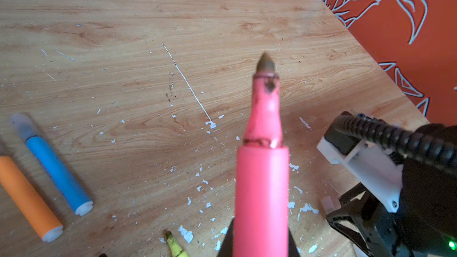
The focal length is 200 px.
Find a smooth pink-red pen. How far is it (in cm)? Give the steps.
Position in the image: (262, 185)
Edges: (236, 175), (289, 176)
Apparent size = √((289 - 236)² + (176 - 175)²) = 53 px
Real size ≈ 1.5 cm
Depth = focal length × real size / apparent size = 200 × 1.5 / 53 = 5.7 cm
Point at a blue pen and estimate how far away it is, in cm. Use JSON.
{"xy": [80, 202], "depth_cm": 20.4}
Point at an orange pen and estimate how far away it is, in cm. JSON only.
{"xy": [40, 217], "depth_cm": 18.9}
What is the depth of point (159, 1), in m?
0.418
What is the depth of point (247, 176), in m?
0.054
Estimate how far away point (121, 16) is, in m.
0.363
